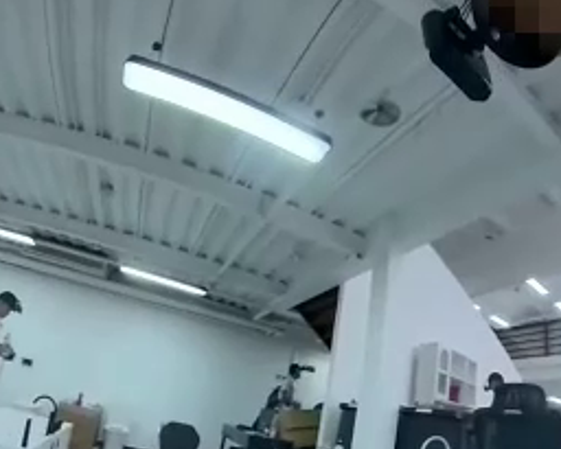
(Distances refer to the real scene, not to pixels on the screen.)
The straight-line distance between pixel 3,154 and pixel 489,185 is 400.9 centimeters.
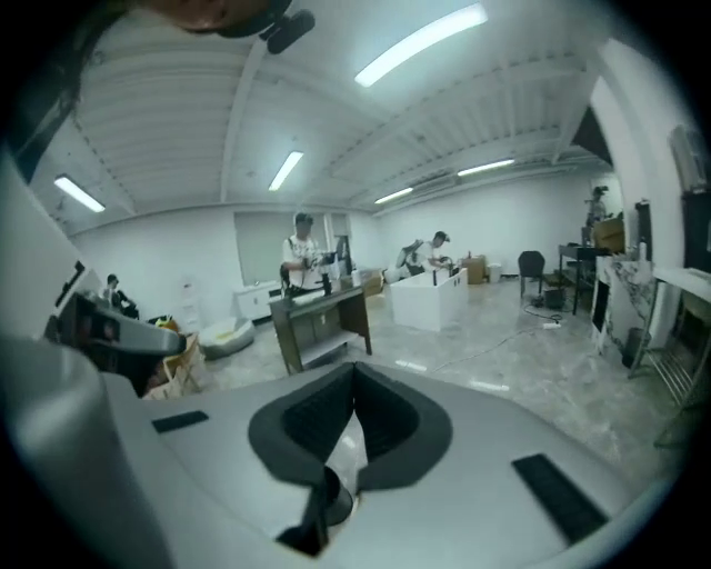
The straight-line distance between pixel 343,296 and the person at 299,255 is 72.6 centimeters.
